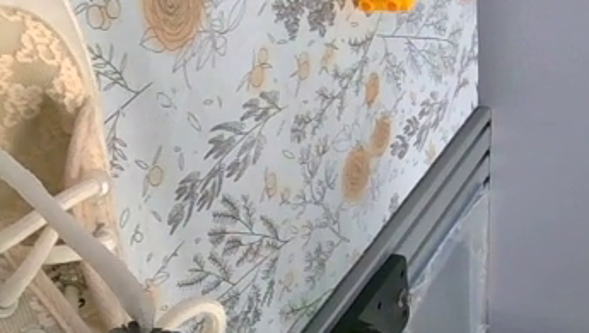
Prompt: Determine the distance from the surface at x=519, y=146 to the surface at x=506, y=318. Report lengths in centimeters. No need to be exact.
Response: Approximately 21cm.

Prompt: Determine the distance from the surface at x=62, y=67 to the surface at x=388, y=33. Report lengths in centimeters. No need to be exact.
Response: Approximately 34cm.

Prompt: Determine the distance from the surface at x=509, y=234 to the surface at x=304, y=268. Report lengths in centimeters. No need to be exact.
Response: Approximately 40cm.

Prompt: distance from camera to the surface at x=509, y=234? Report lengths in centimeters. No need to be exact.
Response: Approximately 80cm.

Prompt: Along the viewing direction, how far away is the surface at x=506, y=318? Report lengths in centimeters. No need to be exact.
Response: Approximately 85cm.

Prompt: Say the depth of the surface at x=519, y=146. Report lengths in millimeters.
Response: Approximately 752mm.

